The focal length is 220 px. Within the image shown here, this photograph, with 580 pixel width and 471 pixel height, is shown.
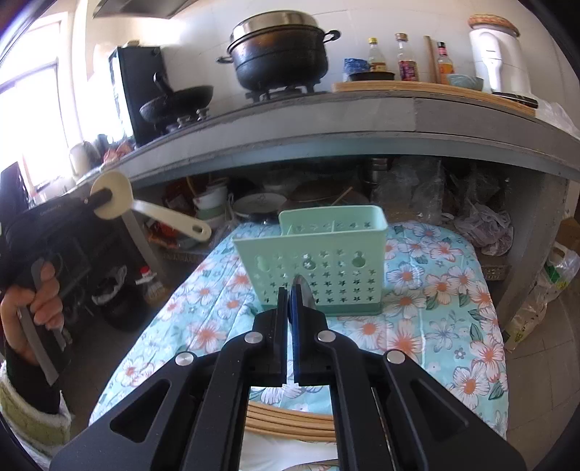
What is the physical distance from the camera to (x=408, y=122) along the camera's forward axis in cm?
27.6

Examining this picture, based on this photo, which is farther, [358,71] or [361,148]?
[358,71]

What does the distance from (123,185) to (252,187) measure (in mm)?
917

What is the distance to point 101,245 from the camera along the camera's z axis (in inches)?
41.89

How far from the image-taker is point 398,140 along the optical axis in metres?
0.326

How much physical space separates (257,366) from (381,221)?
8.50 inches

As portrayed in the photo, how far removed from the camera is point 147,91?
2.513 feet

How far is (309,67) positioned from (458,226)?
1.944 feet

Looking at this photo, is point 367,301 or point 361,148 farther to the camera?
point 361,148

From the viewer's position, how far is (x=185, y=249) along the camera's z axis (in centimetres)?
81.2

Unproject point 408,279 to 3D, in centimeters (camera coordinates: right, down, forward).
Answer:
(19.5, 6.4, 31.8)

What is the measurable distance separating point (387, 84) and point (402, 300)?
341 millimetres

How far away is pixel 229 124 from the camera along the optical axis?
14.76 inches

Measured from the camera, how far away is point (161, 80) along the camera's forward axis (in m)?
0.398

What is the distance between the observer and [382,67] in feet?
1.838

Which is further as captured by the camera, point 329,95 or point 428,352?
point 329,95

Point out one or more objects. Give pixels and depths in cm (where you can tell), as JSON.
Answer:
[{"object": "floral cloth", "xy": [435, 290], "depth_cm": 28.0}, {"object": "black pot", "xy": [279, 54], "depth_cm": 40.5}, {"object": "thin shiny metal utensil", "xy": [303, 290]}, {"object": "paddle", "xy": [163, 215], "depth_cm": 17.5}, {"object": "mint-green perforated utensil holder", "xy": [319, 253], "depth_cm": 25.3}, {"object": "grey counter", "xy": [326, 120], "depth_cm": 32.0}]

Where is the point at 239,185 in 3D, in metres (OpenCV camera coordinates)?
(-0.237, -0.268, 1.071)
